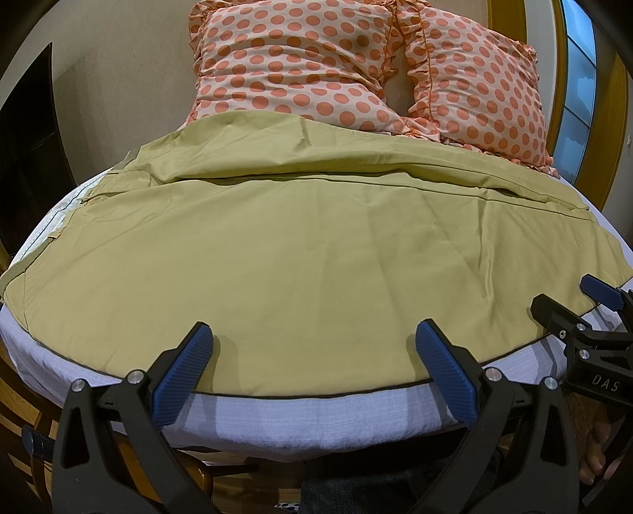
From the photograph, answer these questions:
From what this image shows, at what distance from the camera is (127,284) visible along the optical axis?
130mm

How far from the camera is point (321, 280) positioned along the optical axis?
0.452 feet

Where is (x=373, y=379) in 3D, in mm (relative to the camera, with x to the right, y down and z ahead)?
(25, 54, 97)

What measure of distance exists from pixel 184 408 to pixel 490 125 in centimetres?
59.8

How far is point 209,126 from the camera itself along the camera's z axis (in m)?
0.345

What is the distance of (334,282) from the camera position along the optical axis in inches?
5.40

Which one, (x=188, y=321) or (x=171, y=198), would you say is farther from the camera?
(x=171, y=198)

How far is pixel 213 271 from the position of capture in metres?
0.143

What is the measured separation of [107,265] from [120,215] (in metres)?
0.086

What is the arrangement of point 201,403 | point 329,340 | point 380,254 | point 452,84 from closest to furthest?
point 201,403
point 329,340
point 380,254
point 452,84

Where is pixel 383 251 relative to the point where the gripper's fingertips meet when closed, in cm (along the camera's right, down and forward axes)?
(4.4, -4.0, 2.5)

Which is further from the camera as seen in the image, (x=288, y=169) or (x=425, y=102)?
(x=425, y=102)

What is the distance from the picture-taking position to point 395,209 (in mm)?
192

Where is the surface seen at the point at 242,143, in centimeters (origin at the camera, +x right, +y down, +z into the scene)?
(-9.4, -14.7, 27.7)

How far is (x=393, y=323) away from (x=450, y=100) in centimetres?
48.9

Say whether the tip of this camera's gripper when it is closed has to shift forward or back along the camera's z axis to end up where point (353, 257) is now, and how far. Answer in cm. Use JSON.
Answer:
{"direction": "forward", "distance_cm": 2.1}

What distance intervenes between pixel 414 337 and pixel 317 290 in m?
0.058

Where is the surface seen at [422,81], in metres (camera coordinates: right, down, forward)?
(0.241, -0.403, 0.406)

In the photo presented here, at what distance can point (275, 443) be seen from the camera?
2.99 inches

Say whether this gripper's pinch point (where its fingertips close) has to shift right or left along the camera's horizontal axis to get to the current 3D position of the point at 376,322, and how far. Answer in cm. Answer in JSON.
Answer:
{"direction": "right", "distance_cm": 3.1}

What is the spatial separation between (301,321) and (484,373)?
0.284 feet

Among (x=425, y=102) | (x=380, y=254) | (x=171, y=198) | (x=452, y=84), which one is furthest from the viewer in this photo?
(x=425, y=102)

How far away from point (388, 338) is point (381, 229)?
8.6cm

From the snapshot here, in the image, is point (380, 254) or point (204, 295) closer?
point (204, 295)

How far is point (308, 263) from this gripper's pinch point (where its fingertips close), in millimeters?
37

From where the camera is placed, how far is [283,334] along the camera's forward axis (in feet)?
0.372

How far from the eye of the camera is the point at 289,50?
0.348 m
